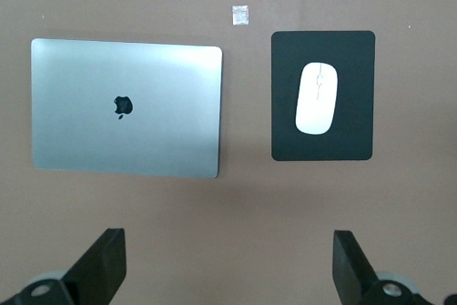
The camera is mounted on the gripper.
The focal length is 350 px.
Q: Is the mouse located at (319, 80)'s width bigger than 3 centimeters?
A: Yes.
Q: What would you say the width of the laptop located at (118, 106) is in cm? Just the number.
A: 21.0
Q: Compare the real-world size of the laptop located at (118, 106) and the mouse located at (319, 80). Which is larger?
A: laptop
